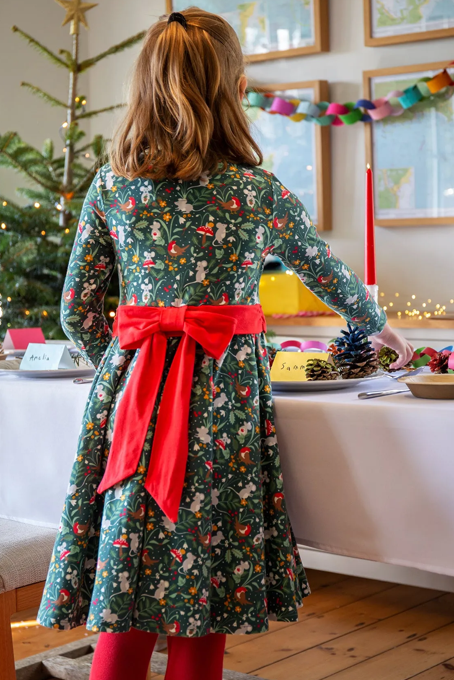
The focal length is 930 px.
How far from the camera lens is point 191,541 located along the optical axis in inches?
47.6

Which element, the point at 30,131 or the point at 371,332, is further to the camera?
the point at 30,131

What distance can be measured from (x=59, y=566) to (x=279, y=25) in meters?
2.98

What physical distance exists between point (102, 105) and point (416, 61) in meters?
1.66

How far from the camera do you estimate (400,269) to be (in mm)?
3577

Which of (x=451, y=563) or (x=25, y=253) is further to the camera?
(x=25, y=253)

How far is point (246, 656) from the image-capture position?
90.1 inches

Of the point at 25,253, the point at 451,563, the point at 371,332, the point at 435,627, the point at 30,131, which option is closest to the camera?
the point at 451,563

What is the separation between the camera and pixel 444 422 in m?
1.20

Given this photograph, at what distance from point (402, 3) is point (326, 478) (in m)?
2.62

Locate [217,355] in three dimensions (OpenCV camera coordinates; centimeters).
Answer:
(-1, 2, 124)

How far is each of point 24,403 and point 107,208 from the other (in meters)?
0.46

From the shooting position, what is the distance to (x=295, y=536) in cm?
138

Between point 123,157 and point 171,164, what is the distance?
0.08 m

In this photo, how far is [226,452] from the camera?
1257mm

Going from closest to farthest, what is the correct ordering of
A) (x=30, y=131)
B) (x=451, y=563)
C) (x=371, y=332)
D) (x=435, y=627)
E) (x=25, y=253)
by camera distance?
(x=451, y=563) → (x=371, y=332) → (x=435, y=627) → (x=25, y=253) → (x=30, y=131)

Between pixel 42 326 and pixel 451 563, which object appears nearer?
pixel 451 563

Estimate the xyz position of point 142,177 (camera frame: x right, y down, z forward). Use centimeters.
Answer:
(-12, -22, 126)

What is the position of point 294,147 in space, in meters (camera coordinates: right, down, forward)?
(0.28, -0.79, 3.77)

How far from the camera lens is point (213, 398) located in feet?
4.11

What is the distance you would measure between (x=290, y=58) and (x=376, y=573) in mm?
2153

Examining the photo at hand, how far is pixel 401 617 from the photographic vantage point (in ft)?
8.24

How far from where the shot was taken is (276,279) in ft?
11.9
